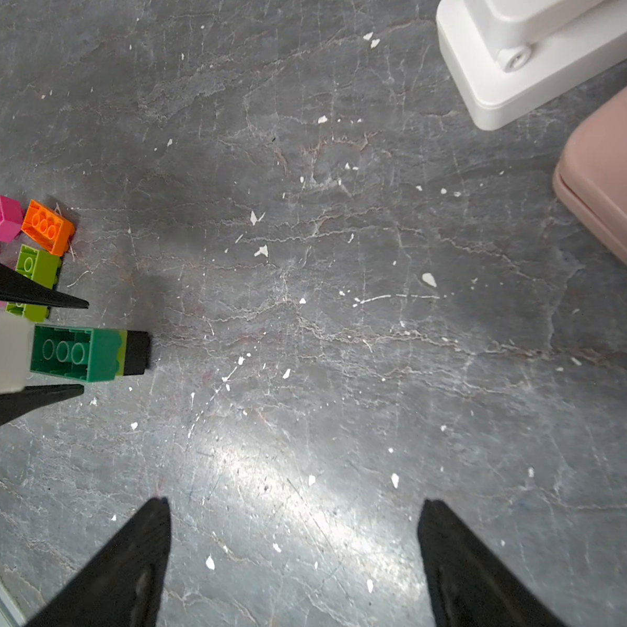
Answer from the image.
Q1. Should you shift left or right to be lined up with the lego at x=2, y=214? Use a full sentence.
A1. The lego at x=2, y=214 is positioned to the gripper's left.

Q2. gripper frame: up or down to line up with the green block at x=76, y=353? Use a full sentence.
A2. To aim directly at the green block at x=76, y=353, the end effector must shift, in its own frame, down.

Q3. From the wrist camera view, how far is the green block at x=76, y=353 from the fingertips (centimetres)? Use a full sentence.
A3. The distance from the fingertips to the green block at x=76, y=353 is 20.6 cm.

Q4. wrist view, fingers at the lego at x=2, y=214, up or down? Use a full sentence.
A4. In the camera picture, the jaws need to travel toward the lego at x=2, y=214 by going up.

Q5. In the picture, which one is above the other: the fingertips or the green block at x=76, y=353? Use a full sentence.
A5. The green block at x=76, y=353 appears above the fingertips in the picture.

